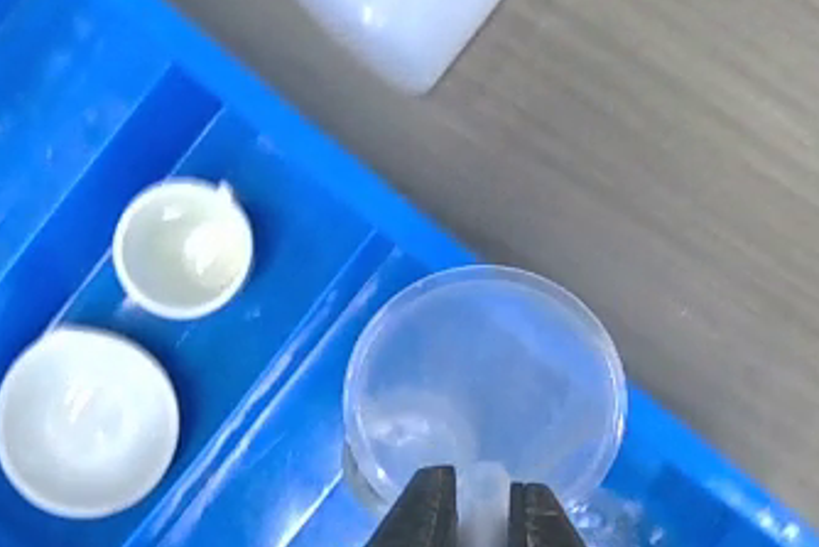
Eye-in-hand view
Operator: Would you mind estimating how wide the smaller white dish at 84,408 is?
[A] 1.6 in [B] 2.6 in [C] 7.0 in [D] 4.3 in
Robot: B
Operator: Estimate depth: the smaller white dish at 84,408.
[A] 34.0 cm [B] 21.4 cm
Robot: A
